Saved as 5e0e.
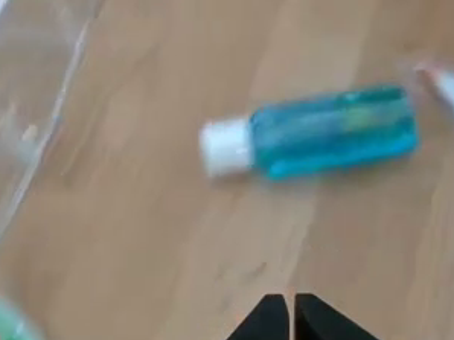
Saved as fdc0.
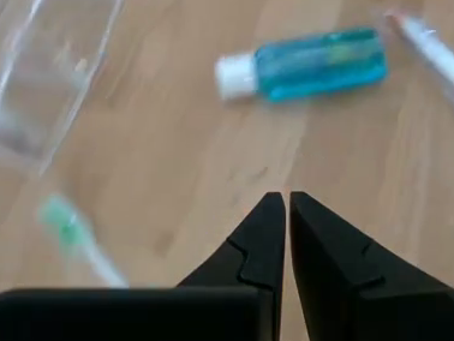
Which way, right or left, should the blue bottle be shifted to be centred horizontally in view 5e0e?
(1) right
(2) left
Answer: (2) left
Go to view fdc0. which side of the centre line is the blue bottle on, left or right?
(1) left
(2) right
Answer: (2) right
